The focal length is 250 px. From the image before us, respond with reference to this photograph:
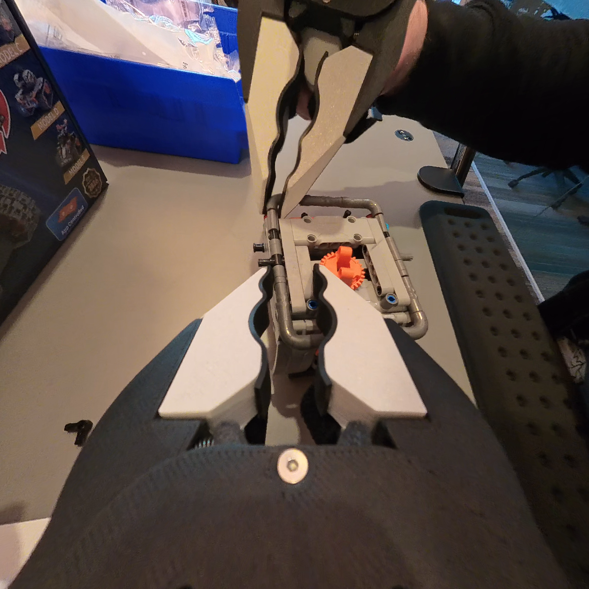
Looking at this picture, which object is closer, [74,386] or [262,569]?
[262,569]

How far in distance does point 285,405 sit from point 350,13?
0.25 meters

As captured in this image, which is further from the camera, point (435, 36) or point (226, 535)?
point (435, 36)

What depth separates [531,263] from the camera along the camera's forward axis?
1753mm

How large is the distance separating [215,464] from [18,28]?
0.32m

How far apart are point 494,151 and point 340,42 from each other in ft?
0.80

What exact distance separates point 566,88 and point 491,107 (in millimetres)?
62

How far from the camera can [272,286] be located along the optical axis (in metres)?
0.14

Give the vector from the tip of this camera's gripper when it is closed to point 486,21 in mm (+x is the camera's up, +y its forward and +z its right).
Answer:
(207, 49, 156)

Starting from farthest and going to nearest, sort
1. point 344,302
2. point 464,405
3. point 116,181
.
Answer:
point 116,181, point 344,302, point 464,405

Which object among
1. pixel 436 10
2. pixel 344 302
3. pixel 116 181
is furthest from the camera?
pixel 116 181

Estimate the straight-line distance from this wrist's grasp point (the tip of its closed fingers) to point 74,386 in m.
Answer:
0.20

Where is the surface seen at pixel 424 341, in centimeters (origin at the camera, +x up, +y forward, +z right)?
(-4.9, 25.4, 13.3)

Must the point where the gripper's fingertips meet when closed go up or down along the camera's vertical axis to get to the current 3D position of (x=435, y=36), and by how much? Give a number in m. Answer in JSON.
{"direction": "up", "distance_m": 0.185}

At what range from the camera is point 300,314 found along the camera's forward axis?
0.448 feet

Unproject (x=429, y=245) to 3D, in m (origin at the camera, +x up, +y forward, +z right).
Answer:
(0.063, 0.319, 0.175)

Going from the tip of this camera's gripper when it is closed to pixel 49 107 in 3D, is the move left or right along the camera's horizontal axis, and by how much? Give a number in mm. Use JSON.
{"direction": "left", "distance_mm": 206}

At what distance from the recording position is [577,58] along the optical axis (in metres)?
0.22

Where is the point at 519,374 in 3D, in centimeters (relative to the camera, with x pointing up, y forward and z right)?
(-7.4, 22.8, 20.8)

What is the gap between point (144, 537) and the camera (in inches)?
1.60

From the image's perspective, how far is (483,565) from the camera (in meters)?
0.04

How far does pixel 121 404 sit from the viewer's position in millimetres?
64

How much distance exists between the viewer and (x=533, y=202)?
6.988 ft

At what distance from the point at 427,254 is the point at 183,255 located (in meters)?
0.29

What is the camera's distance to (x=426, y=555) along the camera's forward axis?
39mm

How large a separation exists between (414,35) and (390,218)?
18.3 cm

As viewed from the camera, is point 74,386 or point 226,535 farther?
point 74,386
